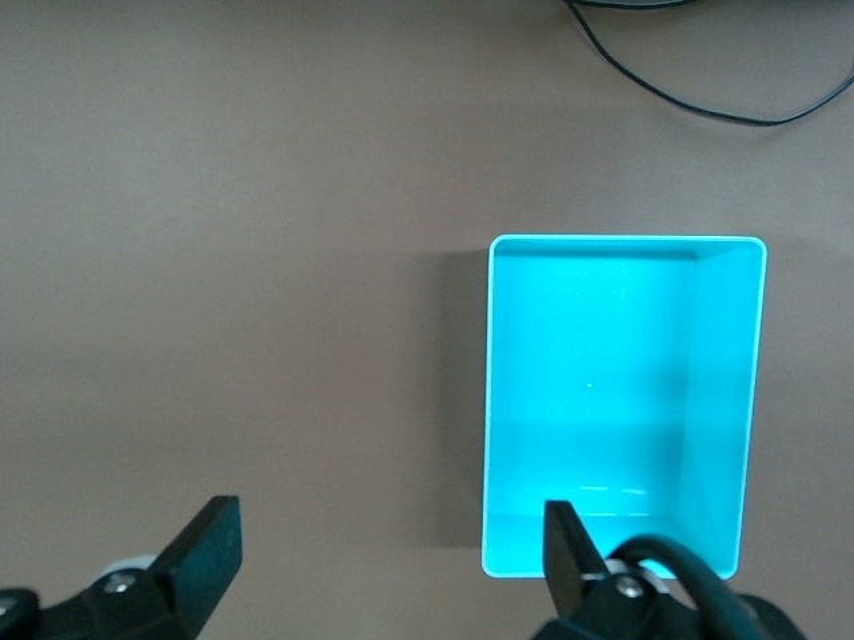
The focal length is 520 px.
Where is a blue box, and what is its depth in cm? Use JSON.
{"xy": [623, 336], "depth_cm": 55.5}
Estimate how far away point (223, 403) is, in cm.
57.0
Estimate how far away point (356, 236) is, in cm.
54.6
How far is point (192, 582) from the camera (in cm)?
12.0
